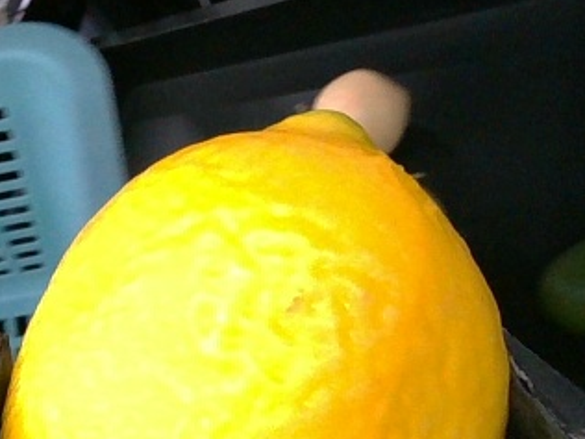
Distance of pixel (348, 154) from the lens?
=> 8.6 centimeters
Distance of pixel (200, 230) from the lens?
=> 7.5 centimeters
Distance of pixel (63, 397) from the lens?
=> 7.2 centimeters
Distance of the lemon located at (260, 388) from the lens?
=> 6.9 centimeters
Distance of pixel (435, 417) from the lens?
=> 7.6 centimeters
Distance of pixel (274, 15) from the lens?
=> 77.5 centimeters
